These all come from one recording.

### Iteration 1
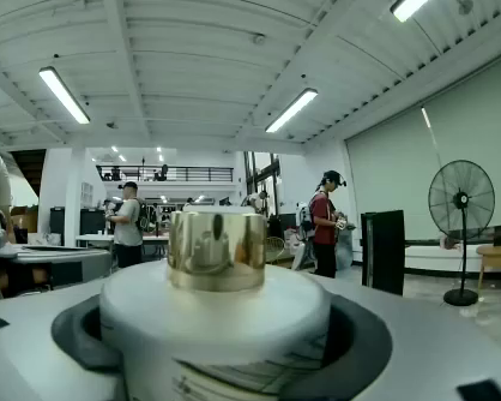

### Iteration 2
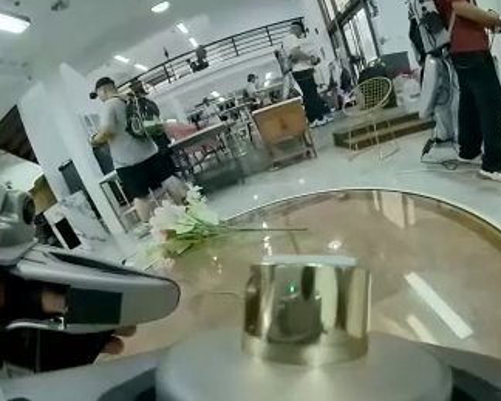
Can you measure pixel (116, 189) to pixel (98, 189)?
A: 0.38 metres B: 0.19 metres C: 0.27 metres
C
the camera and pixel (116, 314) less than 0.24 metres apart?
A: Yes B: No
A
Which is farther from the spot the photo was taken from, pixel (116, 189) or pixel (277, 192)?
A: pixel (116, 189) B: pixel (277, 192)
A
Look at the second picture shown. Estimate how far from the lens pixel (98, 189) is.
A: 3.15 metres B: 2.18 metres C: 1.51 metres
A
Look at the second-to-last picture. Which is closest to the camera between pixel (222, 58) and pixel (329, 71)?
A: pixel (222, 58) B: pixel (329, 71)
A
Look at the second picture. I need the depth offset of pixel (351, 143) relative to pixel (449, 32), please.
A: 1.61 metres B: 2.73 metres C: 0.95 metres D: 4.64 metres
A
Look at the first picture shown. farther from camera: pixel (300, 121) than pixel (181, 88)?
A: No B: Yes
B
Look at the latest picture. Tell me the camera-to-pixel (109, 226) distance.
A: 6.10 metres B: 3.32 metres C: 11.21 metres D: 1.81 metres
B
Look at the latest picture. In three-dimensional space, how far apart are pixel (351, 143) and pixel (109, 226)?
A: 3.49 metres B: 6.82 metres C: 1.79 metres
A
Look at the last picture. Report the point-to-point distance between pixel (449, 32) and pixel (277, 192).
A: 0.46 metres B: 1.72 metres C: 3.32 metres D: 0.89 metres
B
